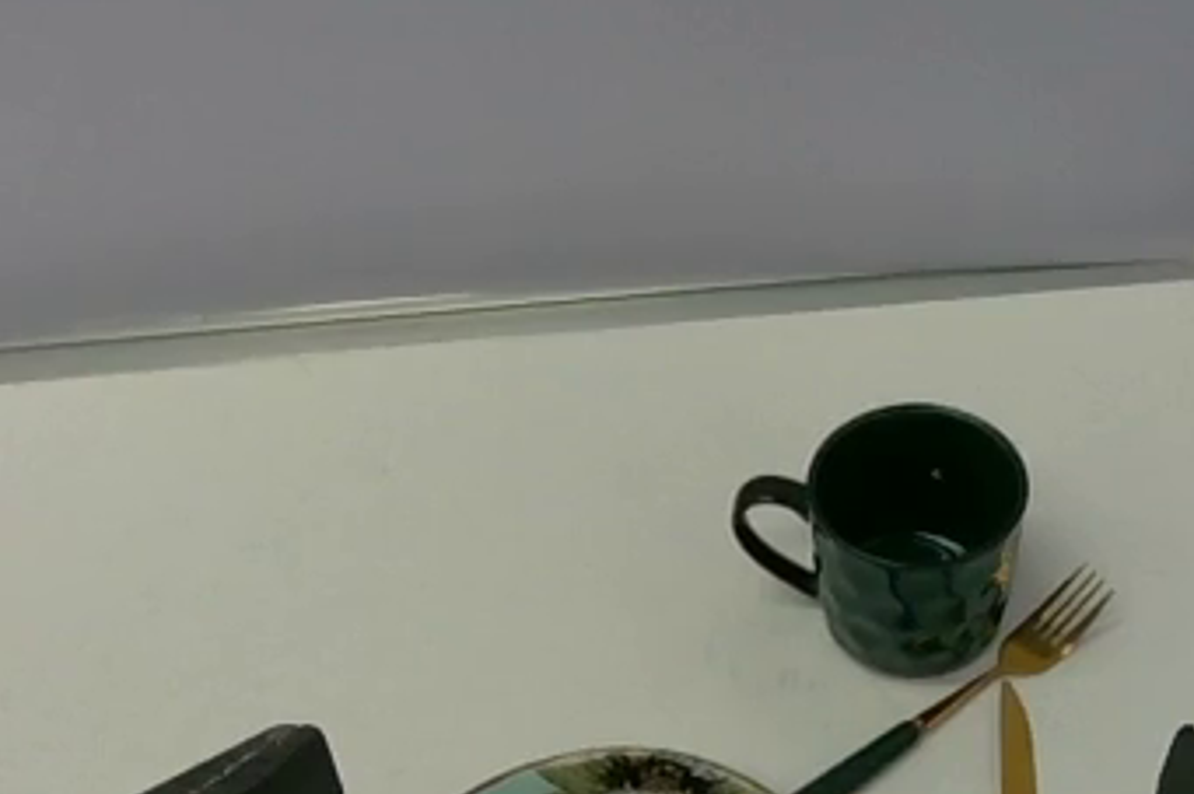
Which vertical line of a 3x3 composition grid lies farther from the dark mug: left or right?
left

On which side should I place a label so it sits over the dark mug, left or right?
right

